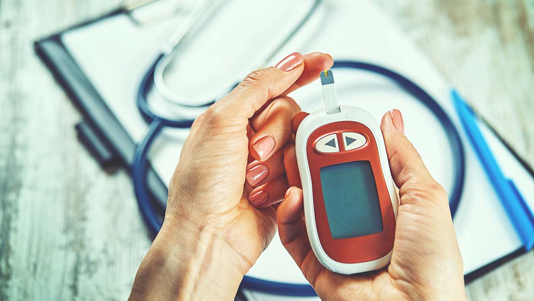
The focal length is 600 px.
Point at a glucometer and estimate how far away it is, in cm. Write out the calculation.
Pixel: (346, 186)
Edges: (327, 70), (361, 271)
Size in pixels = √((361 - 327)² + (271 - 70)²) = 204 px
Physical size ≈ 11.5 cm
Distance from the camera = focal length × physical size / size in pixels = 600 × 11.5 / 204 = 33.8 cm
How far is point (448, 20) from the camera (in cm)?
50.5
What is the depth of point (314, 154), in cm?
34.6
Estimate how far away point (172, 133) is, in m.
0.446
